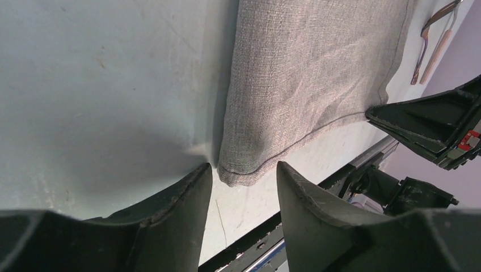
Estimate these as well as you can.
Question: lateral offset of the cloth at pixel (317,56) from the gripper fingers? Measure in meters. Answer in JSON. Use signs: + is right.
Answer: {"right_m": 0.057}

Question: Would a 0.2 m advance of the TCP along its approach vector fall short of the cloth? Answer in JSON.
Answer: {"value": false}

